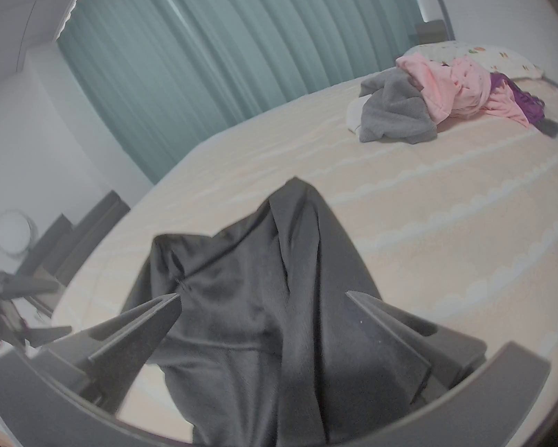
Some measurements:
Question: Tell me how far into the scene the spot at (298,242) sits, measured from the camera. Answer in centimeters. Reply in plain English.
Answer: It's about 17.4 centimeters away.

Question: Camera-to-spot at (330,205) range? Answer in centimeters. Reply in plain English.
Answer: That's 22.0 centimeters.

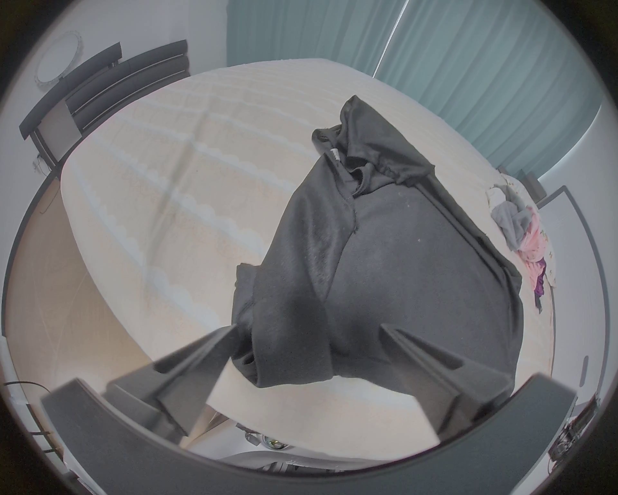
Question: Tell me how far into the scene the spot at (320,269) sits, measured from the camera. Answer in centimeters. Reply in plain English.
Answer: It's about 14.0 centimeters away.

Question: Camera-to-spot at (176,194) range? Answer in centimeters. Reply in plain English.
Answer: That's 14.8 centimeters.

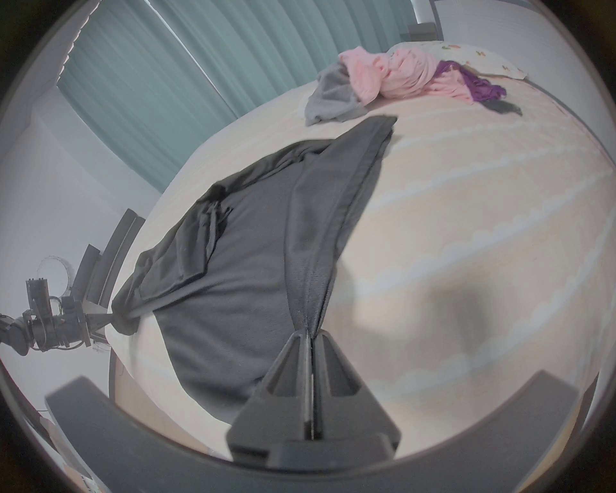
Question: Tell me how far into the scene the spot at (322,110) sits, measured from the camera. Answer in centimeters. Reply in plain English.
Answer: It's about 27.3 centimeters away.

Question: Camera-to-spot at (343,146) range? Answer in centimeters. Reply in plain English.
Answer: That's 17.2 centimeters.

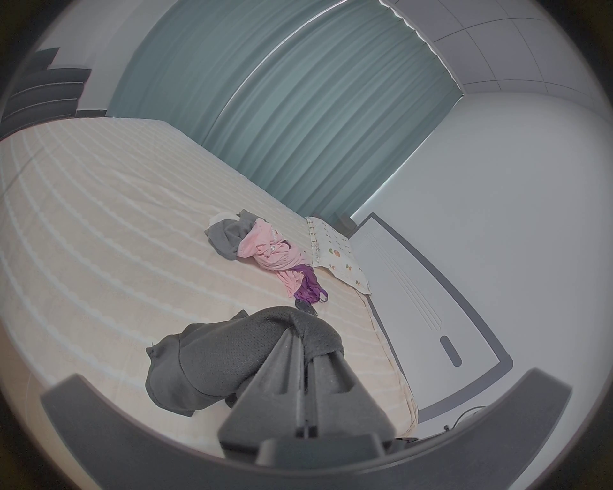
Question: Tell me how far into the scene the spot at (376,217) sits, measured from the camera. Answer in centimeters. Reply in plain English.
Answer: It's about 140.7 centimeters away.

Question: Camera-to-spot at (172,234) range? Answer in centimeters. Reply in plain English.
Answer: That's 38.4 centimeters.

